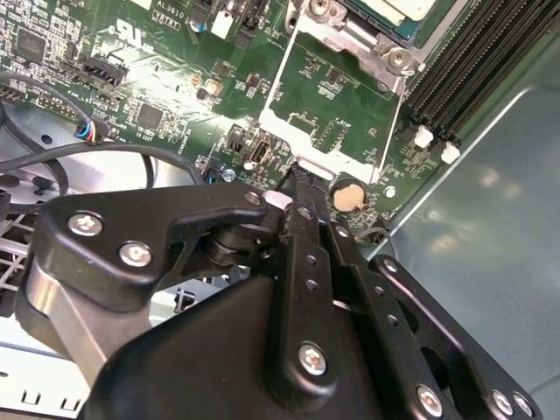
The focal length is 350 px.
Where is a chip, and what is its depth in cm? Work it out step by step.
Location: (150, 115)
Edge pixels: (139, 112), (160, 121)
Size in pixels = √((160 - 139)² + (121 - 112)²) = 23 px
Actual size ≈ 1.1 cm
Distance from the camera = focal length · actual size / size in pixels = 350 · 1.1 / 23 = 16.7 cm
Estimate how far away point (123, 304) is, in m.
0.066
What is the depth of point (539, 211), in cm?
15.1
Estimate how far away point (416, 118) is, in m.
0.179
